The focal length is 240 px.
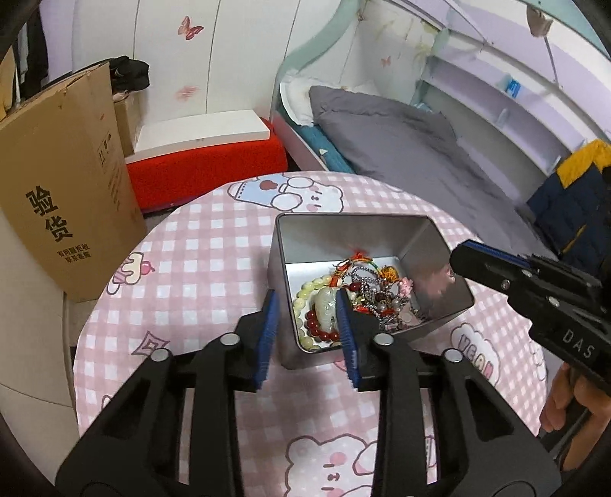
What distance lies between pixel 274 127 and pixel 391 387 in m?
1.350

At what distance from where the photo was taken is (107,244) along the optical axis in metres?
0.481

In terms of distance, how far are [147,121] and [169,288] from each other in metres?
1.198

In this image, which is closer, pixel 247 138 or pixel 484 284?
pixel 484 284

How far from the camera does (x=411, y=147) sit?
3.121ft

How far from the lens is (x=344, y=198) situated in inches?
11.09

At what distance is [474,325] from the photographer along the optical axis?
0.670ft

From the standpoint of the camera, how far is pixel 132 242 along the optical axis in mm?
677

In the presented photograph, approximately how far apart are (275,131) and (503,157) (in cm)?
143.2

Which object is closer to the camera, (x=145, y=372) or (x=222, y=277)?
(x=145, y=372)

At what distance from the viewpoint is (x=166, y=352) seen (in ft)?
0.206

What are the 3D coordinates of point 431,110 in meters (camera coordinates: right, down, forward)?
(0.974, -0.984, 1.475)

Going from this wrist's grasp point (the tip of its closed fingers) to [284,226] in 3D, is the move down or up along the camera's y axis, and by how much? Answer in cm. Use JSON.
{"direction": "up", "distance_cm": 4.2}

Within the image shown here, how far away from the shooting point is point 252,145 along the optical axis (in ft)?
3.203

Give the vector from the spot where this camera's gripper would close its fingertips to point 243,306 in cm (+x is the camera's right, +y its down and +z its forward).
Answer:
(-5.0, 2.1, 4.5)

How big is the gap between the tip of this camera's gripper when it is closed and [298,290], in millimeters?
64

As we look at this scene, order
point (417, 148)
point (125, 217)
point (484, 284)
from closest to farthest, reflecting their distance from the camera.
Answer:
point (484, 284) → point (125, 217) → point (417, 148)

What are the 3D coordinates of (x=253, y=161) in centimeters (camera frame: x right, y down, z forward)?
(-24.6, -34.2, 103.1)

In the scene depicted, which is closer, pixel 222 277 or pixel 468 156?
pixel 222 277

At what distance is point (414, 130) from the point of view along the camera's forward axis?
1099 millimetres

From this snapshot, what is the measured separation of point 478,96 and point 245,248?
67.67 inches

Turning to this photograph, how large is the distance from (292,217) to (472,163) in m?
1.412

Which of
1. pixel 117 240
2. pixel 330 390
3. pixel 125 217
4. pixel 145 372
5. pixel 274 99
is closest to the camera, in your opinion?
pixel 145 372

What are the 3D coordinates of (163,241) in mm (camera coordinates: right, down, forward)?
(-136, 5, 193)

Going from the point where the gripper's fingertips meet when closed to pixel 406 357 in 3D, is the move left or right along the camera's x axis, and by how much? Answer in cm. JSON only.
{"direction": "right", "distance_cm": 3.3}

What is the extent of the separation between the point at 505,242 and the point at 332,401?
2.970 ft

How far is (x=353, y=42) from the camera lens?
1016 millimetres
